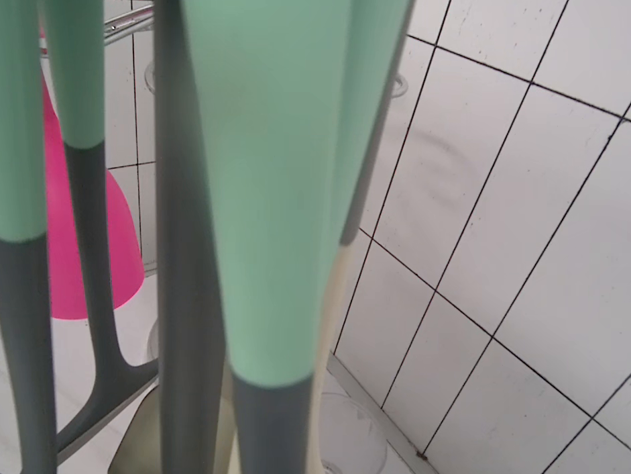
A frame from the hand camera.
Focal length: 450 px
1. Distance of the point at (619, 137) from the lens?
Around 0.277 meters.
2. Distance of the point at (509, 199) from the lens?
Around 0.332 meters.
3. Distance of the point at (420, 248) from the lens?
Around 0.398 meters.
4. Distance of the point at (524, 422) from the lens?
Around 0.347 meters.
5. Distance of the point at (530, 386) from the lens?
Around 0.339 meters.
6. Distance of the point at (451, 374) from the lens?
Around 0.392 meters.
